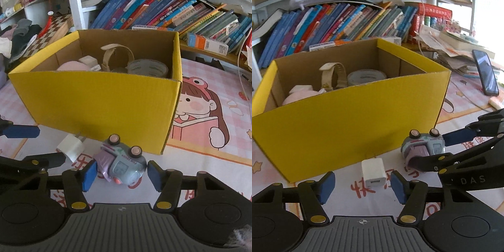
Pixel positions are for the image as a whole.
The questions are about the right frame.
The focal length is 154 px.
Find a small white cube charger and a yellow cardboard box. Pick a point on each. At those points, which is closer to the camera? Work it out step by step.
Small white cube charger: pixel (374, 172), depth ≈ 17.6 cm
Yellow cardboard box: pixel (347, 119), depth ≈ 15.1 cm
Comparison: 15.1 < 17.6
Closer: yellow cardboard box
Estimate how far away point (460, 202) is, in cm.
6.3
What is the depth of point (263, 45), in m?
0.41
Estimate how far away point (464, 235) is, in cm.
4.2
